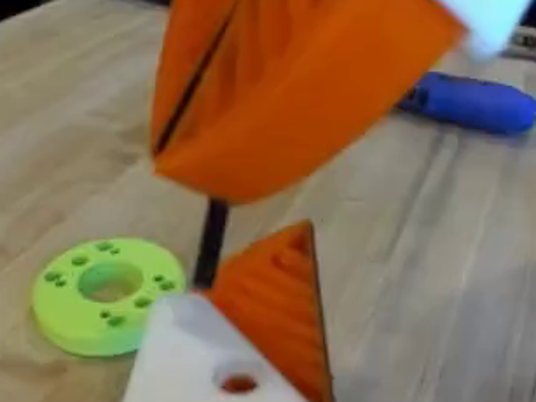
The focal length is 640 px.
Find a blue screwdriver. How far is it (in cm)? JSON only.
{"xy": [474, 103], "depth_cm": 59.4}
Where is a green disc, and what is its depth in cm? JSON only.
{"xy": [107, 291], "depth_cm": 39.7}
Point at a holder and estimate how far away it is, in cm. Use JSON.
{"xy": [68, 313], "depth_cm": 35.8}
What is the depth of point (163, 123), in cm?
12.4
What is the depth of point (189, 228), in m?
0.46
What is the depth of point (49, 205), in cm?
47.1
